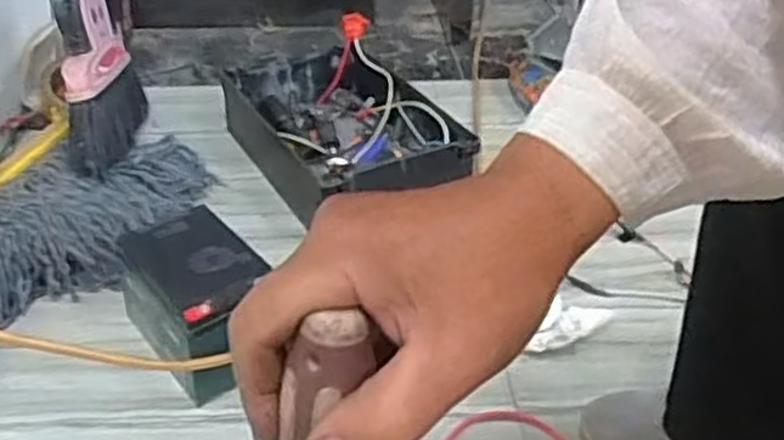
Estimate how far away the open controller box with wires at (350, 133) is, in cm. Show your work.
Edges: (293, 216), (473, 131)
True size: about 26.2 cm
Size in pixels = sqrt((473 - 293)^2 + (216 - 131)^2) = 199 px
Focal length: about 840 px
Distance from the camera = focal length * true size / size in pixels = 840 * 26.2 / 199 = 110.6 cm
